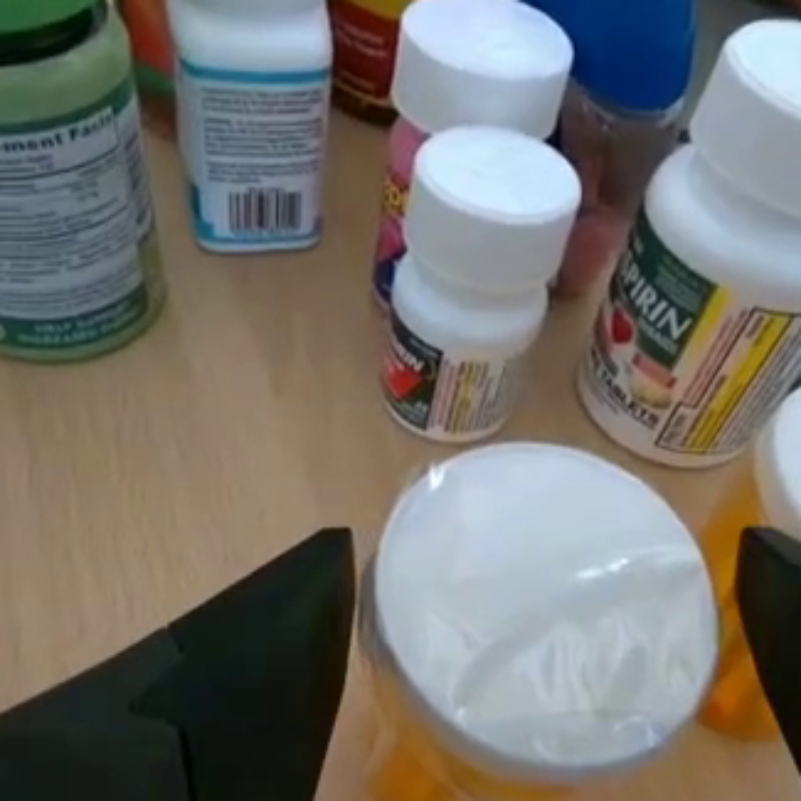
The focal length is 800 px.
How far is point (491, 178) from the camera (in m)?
0.151
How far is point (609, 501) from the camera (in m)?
0.105
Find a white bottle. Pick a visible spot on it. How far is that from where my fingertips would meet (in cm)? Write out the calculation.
Where the fingertips would meet: at (544, 556), depth: about 10.9 cm
White bottle: at (247, 18), depth: about 17.6 cm
Forward = object depth - fingertip depth = 17.6 - 10.9 = 6.7 cm
Right of the fingertips: about -5.9 cm
Down from the fingertips: about -10.8 cm
Distance = sqrt(forward^2 + right^2 + down^2) = sqrt(6.7^2 + (-5.9)^2 + (-10.8)^2) = 14.0 cm
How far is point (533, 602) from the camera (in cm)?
9.5
